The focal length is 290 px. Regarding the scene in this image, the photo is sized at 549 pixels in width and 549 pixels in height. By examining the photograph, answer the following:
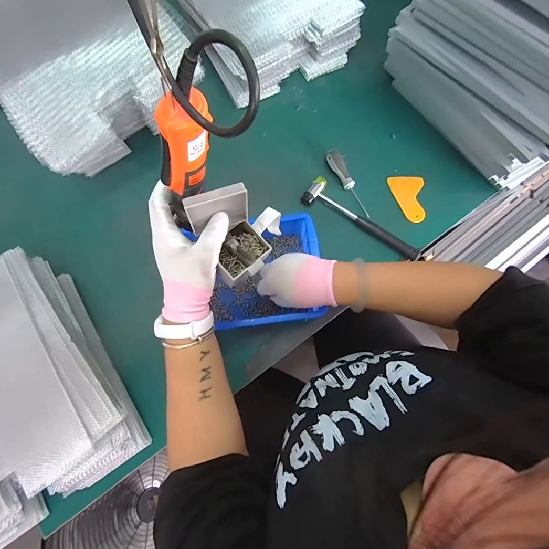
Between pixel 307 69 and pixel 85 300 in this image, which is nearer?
pixel 85 300

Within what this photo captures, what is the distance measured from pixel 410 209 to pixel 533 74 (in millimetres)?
243

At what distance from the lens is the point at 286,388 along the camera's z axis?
70.5cm

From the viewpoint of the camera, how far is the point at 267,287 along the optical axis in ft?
1.43

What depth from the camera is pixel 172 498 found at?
0.30 m

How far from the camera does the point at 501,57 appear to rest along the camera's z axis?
1.384 feet

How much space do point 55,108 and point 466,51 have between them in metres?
0.63

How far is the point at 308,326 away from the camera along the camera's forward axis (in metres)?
0.53

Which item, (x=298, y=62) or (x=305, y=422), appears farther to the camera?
(x=298, y=62)

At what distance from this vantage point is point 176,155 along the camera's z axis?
250 mm

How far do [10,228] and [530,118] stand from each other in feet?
3.04

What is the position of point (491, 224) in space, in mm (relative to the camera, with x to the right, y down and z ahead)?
(601, -137, 810)

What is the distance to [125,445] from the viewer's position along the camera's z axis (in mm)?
430

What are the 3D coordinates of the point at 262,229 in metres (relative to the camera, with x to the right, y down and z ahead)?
(-0.014, -0.052, 0.337)

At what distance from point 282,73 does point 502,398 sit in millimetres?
682

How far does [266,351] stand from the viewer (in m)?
0.52

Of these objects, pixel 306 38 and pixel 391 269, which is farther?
pixel 306 38

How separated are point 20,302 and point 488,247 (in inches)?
41.74

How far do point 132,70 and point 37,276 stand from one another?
0.36 m

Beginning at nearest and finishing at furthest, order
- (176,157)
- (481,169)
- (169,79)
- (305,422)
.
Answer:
1. (169,79)
2. (176,157)
3. (305,422)
4. (481,169)

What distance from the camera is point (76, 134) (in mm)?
435

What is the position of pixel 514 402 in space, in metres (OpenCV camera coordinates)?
(0.187, 0.100, 0.228)

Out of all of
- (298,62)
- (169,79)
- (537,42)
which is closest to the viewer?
(169,79)
